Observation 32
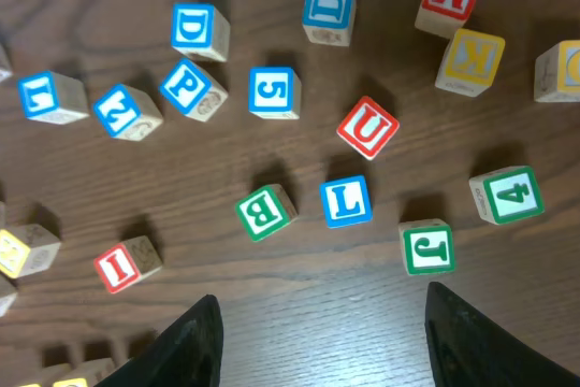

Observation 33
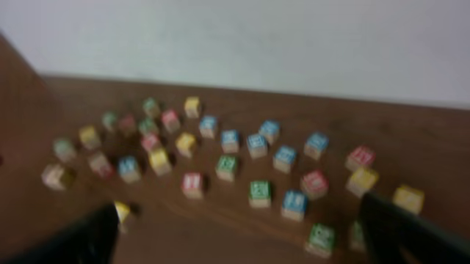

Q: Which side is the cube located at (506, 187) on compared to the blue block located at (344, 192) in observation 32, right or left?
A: Right
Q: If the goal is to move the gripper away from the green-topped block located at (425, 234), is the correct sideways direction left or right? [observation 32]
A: Left
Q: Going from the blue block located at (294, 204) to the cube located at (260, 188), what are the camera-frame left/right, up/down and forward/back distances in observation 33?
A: Left 0.050m, up 0.018m, forward 0.028m
